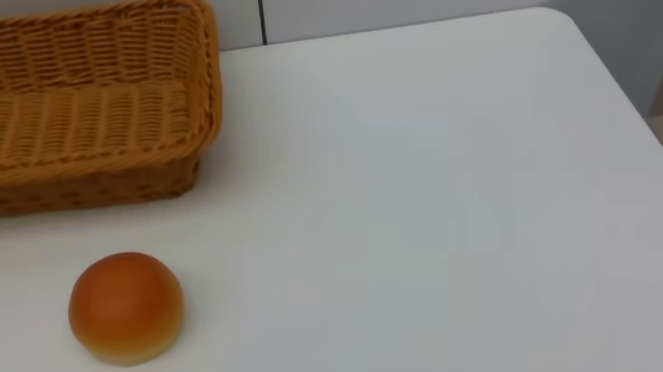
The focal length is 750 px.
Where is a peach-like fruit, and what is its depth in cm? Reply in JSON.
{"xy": [127, 306], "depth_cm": 42.2}
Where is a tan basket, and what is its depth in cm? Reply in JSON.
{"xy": [40, 187], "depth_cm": 50.7}
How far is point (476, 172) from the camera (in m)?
0.53
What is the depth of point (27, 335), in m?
0.47
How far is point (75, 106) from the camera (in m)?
0.61
